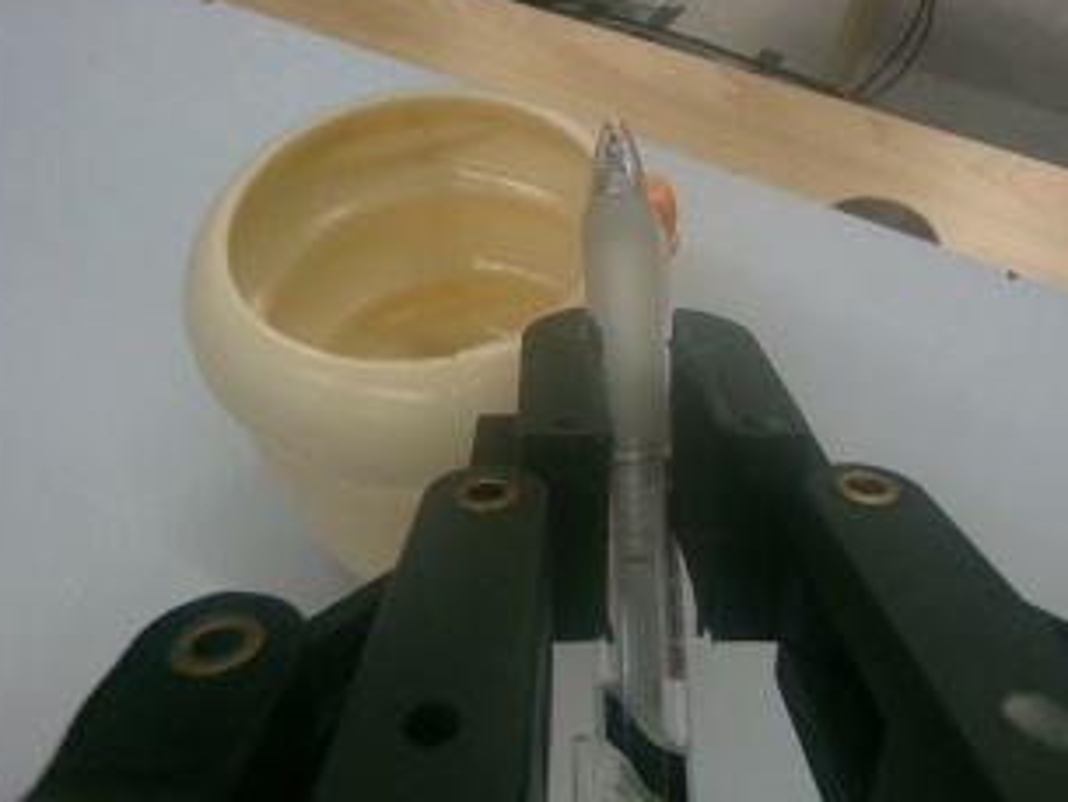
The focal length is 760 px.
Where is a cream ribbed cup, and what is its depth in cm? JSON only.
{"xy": [362, 292], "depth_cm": 21.6}
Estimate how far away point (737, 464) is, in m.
0.079
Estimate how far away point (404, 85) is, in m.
0.343
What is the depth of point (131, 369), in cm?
25.3
